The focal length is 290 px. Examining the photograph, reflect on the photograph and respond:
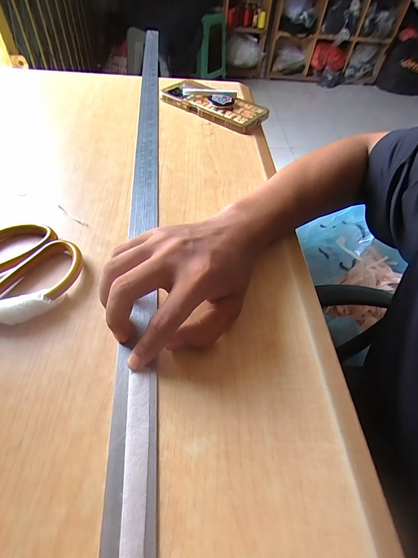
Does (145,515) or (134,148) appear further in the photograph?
(134,148)

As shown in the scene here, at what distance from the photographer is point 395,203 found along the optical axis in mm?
307

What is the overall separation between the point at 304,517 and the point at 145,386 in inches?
4.87

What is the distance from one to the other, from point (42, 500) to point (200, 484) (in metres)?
0.090

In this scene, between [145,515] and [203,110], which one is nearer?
[145,515]

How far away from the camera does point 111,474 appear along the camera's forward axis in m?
0.177

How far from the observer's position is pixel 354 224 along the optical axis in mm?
682

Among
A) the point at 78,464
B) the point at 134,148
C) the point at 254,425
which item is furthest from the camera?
the point at 134,148

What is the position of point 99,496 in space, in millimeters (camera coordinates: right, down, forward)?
(-63, 126, 170)

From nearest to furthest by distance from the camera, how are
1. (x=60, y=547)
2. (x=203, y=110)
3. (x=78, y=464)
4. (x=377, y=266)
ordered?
(x=60, y=547)
(x=78, y=464)
(x=203, y=110)
(x=377, y=266)

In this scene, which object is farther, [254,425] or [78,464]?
[254,425]

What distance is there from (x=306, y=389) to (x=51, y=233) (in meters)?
0.264

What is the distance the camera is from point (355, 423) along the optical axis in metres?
0.209

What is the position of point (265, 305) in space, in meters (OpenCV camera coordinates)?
(0.050, 0.023, 0.262)

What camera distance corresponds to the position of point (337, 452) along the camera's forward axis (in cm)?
19.4

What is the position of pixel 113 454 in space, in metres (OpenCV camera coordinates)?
(-0.060, 0.109, 0.183)

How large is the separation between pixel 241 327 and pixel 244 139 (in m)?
0.315

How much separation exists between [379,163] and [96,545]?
1.300 feet

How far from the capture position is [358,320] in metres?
0.706

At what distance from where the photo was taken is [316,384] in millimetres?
221

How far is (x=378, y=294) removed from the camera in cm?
51.1

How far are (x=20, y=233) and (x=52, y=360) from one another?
13.8 cm

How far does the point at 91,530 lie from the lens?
6.33 inches
